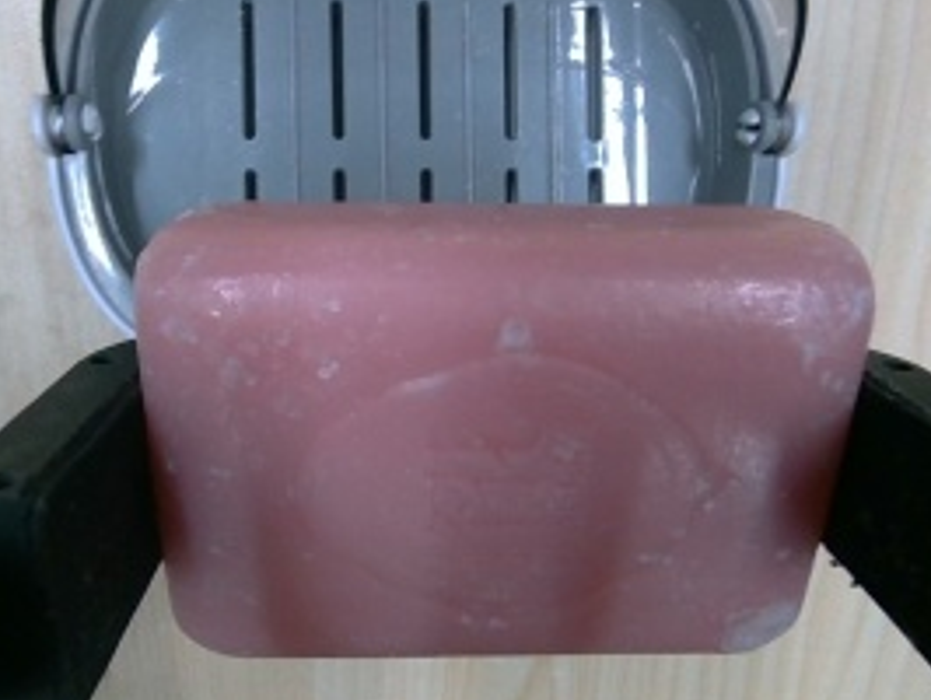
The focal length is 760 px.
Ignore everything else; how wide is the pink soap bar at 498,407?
around 0.046 m
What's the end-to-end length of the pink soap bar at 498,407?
around 0.069 m
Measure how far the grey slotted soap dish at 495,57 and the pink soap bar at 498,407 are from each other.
around 0.096 m
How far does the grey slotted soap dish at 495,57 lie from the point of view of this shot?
around 0.146 m
